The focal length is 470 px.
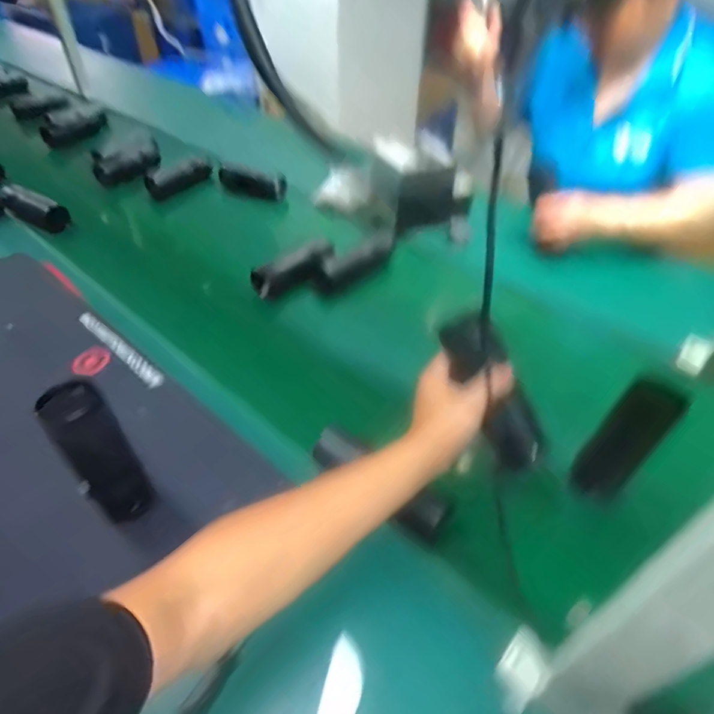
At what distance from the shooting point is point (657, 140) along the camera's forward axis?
0.94 meters

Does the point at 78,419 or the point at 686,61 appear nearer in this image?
the point at 78,419

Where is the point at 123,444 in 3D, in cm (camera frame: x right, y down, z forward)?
(-22.4, 8.4, 45.1)

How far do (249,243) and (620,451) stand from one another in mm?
1212

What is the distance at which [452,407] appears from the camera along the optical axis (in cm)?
43.5

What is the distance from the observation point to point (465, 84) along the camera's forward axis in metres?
1.02

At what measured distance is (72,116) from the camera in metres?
2.03

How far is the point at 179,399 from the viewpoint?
0.71m

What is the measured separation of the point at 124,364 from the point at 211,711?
442mm

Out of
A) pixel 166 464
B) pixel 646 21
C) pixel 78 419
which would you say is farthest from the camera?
pixel 646 21

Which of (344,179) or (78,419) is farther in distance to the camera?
(344,179)

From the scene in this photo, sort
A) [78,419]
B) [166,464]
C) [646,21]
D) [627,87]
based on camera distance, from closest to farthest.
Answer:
[78,419], [166,464], [646,21], [627,87]

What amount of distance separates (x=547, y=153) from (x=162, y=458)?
101.7 cm

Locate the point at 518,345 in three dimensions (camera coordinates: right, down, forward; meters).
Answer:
(0.371, -0.027, 1.082)

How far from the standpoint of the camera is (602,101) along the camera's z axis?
3.261 ft

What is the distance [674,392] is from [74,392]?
57.9 cm

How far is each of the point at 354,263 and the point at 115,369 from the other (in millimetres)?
448

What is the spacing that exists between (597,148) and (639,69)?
159 millimetres

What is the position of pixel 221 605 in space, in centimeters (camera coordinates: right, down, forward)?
(-9.1, 16.7, 31.6)

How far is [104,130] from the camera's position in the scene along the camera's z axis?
1590mm

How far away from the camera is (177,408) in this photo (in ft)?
2.33

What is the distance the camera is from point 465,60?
39.01 inches

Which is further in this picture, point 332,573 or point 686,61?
point 686,61
